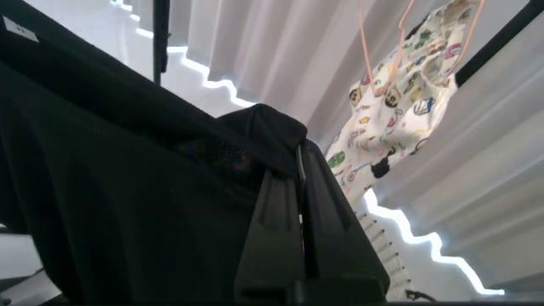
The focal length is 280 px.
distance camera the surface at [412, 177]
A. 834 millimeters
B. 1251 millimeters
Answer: B
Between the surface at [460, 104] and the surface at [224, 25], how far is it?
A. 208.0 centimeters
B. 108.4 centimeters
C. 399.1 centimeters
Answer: B
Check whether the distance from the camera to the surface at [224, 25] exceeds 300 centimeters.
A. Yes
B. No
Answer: B
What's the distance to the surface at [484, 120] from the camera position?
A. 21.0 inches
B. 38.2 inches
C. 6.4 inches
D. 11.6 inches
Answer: B
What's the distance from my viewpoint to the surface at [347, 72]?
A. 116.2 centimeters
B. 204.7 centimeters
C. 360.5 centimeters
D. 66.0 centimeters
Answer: A
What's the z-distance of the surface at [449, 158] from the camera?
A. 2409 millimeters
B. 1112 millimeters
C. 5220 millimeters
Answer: B
